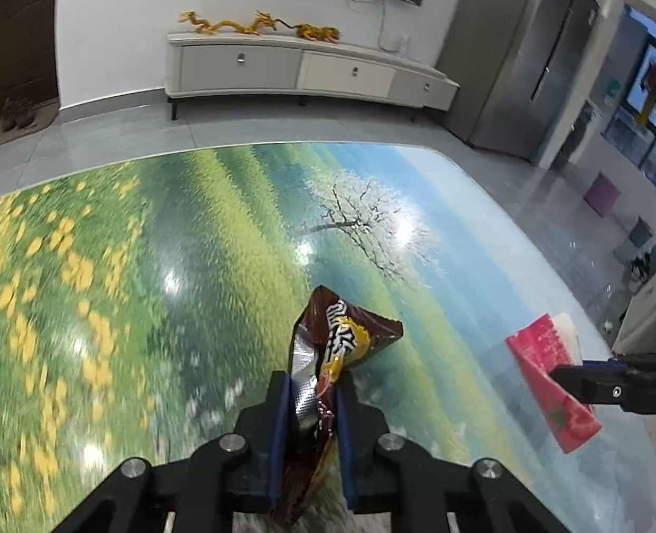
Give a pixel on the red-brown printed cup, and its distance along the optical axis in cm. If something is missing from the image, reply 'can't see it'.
can't see it
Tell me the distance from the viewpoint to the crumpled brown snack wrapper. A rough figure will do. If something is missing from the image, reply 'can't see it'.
About 12 centimeters.
